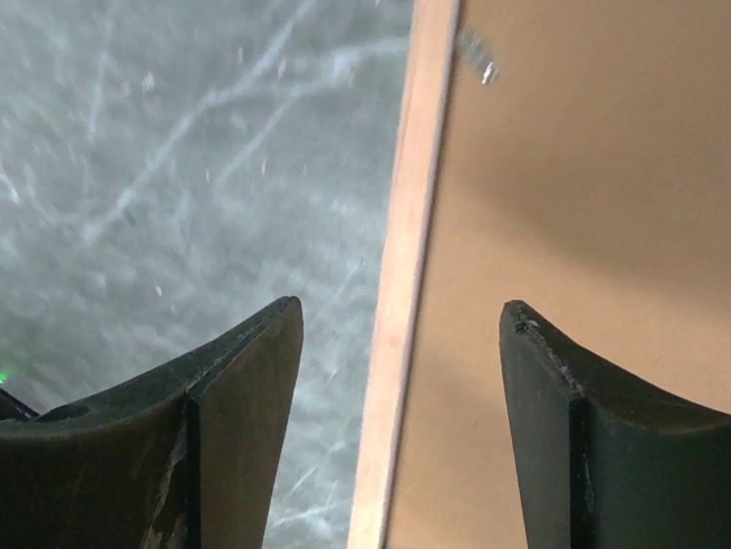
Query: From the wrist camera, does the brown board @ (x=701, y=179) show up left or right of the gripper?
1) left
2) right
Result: 2) right
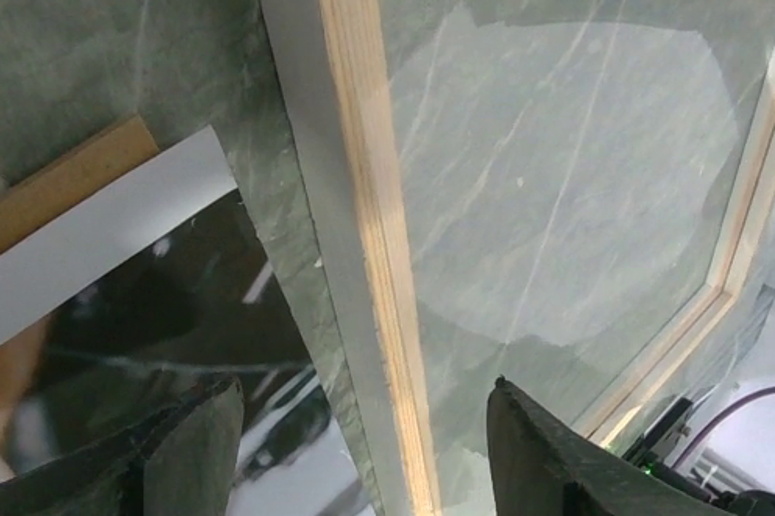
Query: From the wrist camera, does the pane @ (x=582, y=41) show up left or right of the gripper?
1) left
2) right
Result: 2) right
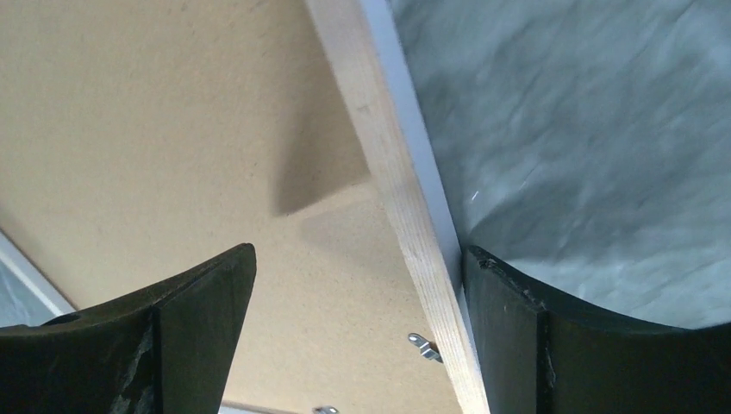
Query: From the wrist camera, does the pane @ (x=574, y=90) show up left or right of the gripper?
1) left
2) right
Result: 2) right
